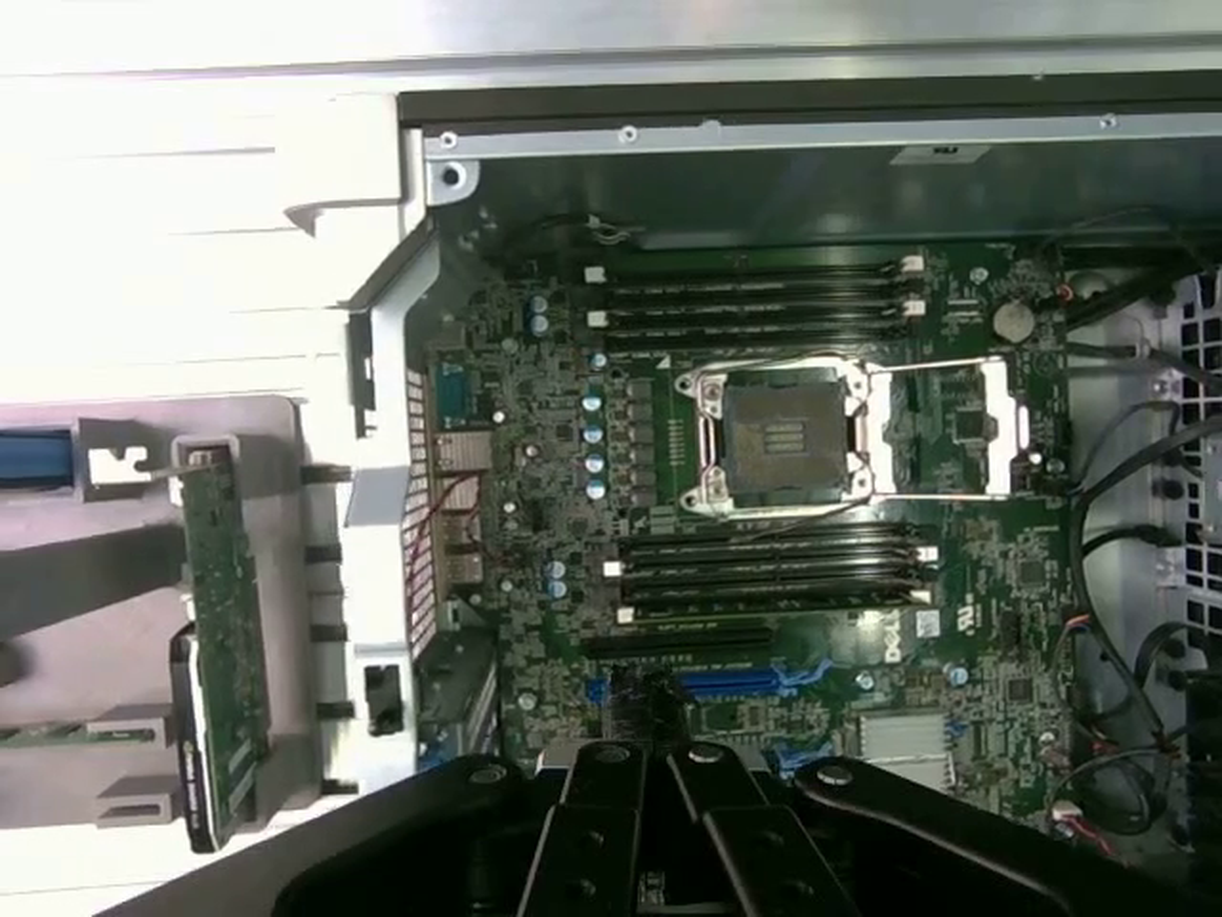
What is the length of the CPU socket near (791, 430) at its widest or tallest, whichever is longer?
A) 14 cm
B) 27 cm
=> A)
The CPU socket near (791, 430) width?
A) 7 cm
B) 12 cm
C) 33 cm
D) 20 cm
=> A)
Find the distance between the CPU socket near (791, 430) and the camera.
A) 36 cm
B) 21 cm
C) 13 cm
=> A)
